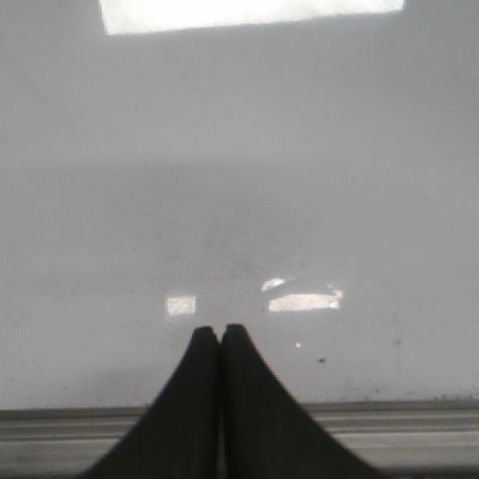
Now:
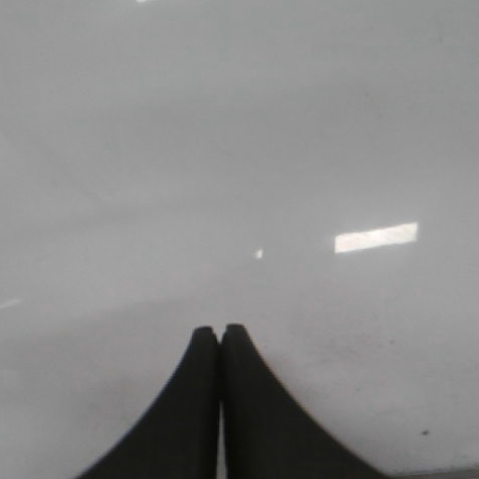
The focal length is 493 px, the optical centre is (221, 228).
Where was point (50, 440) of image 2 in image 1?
out of view
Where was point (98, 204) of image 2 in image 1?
[29, 89]
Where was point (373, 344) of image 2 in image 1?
[287, 269]
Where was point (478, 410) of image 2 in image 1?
[378, 346]
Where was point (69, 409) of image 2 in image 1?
out of view
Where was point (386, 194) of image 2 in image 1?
[319, 124]
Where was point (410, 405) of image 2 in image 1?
[314, 335]
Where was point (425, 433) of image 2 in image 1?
[326, 364]
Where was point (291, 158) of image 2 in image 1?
[234, 75]
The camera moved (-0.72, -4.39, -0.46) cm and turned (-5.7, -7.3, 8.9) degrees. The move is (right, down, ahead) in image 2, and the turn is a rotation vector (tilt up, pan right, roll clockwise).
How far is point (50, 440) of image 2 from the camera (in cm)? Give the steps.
Match in image 1: out of view, so can't triangulate
Estimated depth ≈ 17.5 cm
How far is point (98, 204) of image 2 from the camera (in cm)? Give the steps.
Match in image 1: (29, 89)
Lens distortion: small
Without the rotation = (29, 89) rotated by (5.7, 7.3, -8.9) degrees = (71, 68)
Disparity in y = 68 − 204 = -136 px
Pixels from centre = 68 − 228 = -160 px
Depth = (focal length × move down − pixels from centre × move ahead) / disparity = (493 × (-4.39) − (-160) × (-0.46)) / (-136) = (-2164.27 − 73.6) / (-136) = -2237.87 / (-136) = 16.5 cm
